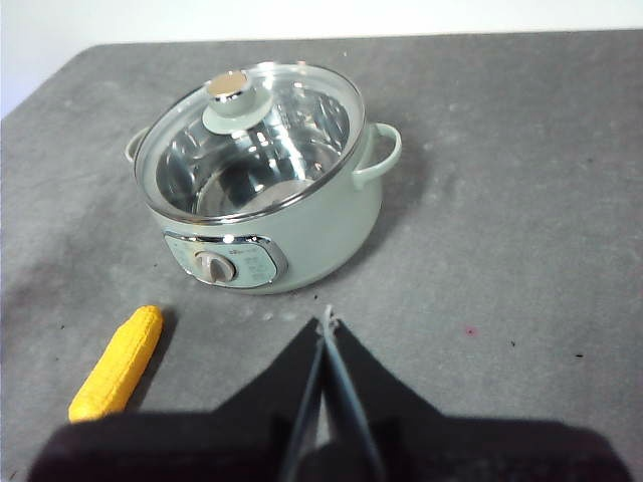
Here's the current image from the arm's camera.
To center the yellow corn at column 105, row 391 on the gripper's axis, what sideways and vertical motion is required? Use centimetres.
Left 20.6 cm, down 21.1 cm
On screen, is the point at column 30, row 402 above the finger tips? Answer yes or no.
No
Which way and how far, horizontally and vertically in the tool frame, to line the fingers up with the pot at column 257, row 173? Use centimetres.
Left 8.8 cm, down 5.4 cm
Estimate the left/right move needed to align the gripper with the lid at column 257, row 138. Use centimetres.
Left 8.3 cm
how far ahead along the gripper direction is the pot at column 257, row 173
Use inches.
17.2 in
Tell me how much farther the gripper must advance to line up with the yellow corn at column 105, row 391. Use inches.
8.9 in
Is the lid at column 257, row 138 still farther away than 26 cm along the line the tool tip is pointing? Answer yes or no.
Yes
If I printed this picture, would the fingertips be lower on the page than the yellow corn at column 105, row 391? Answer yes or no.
No
